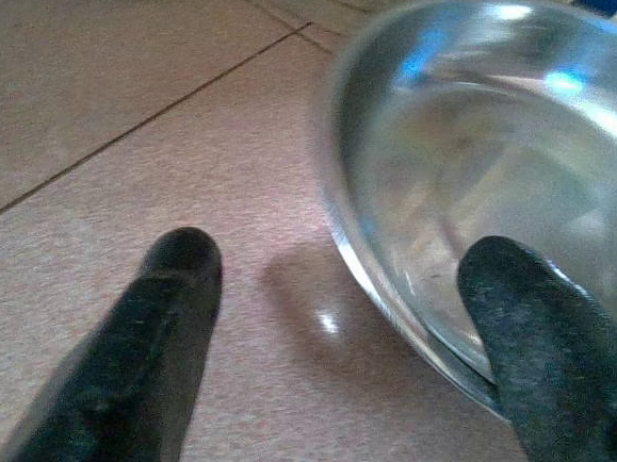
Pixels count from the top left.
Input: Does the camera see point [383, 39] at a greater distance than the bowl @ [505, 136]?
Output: no
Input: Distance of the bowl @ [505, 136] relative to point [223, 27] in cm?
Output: 12.4
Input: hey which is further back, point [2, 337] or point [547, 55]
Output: point [547, 55]
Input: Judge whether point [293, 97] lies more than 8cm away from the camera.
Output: yes
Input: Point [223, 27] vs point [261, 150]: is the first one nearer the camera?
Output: no
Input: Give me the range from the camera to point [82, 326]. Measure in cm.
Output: 11.1
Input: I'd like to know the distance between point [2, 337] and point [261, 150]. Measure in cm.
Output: 9.2
